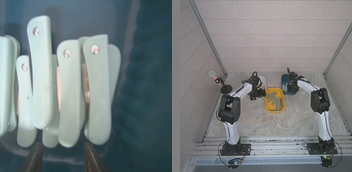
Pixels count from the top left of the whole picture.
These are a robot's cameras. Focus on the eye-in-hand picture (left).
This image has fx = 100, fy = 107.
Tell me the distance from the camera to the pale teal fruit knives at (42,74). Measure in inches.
3.2 in
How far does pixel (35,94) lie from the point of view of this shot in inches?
3.3 in
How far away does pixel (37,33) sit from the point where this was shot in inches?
3.2 in
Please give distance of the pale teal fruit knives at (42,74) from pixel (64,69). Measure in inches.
0.8 in
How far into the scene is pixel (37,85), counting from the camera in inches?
3.3 in
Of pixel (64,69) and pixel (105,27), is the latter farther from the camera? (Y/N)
Y
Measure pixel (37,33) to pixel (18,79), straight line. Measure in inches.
1.9 in
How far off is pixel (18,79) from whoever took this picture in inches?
3.6 in
